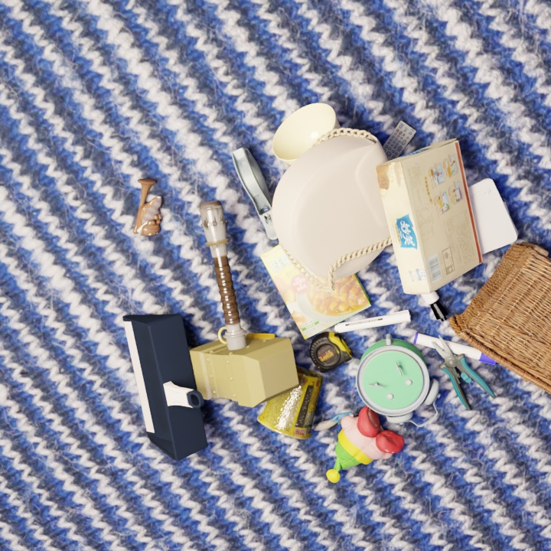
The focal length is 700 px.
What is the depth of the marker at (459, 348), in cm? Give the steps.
Edges: (413, 337), (494, 360)
Actual size across the view ≈ 14.4 cm
Size in pixels = √((494 − 413)² + (360 − 337)²) = 84 px
Depth = focal length × actual size ÷ size in pixels = 700 × 14.4 ÷ 84 = 120.0 cm
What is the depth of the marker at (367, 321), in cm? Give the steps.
Edges: (333, 328), (410, 315)
Actual size across the view ≈ 13.5 cm
Size in pixels = √((410 − 333)² + (328 − 315)²) = 78 px
Depth = focal length × actual size ÷ size in pixels = 700 × 13.5 ÷ 78 = 121.2 cm
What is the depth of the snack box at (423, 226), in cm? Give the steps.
Edges: (416, 151), (443, 285)
Actual size across the view ≈ 21.5 cm
Size in pixels = √((443 − 416)² + (285 − 151)²) = 137 px
Depth = focal length × actual size ÷ size in pixels = 700 × 21.5 ÷ 137 = 109.9 cm
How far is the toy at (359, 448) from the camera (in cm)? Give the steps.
Edges: (326, 474), (403, 438)
Actual size across the view ≈ 14.9 cm
Size in pixels = √((403 − 326)² + (474 − 438)²) = 85 px
Depth = focal length × actual size ÷ size in pixels = 700 × 14.9 ÷ 85 = 122.7 cm
